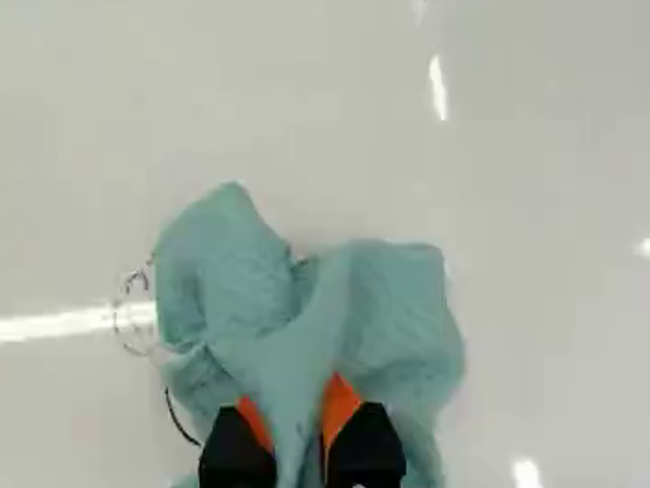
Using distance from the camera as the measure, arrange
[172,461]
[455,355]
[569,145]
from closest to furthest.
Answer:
1. [455,355]
2. [172,461]
3. [569,145]

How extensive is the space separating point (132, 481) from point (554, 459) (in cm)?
22.7

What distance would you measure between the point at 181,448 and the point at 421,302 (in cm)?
14.9

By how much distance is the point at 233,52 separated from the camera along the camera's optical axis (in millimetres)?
297

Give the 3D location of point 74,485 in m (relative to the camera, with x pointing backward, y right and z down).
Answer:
(-0.210, -0.133, 0.128)

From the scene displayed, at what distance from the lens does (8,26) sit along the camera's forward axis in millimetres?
295

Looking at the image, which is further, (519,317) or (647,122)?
(647,122)

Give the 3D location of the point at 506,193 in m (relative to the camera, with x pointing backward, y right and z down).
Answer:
(-0.278, 0.107, -0.028)

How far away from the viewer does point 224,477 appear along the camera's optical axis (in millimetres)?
114

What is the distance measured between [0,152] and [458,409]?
0.309m

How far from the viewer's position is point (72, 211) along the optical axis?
25.8 cm

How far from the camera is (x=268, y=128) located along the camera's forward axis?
0.282m

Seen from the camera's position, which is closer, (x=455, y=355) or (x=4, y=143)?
(x=455, y=355)

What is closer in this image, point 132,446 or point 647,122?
point 132,446

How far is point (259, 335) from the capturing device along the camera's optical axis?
15.6 cm

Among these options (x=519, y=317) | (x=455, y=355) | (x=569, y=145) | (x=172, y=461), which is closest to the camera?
(x=455, y=355)

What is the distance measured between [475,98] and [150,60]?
0.204m

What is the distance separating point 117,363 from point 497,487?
21.7 centimetres

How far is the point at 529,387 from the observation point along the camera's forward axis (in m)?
0.241

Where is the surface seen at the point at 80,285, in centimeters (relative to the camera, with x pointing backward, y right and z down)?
(-24.4, -14.0, 2.4)

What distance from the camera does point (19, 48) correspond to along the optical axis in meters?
0.290

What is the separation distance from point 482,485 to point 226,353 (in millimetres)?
164

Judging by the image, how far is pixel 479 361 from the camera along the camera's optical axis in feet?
0.801
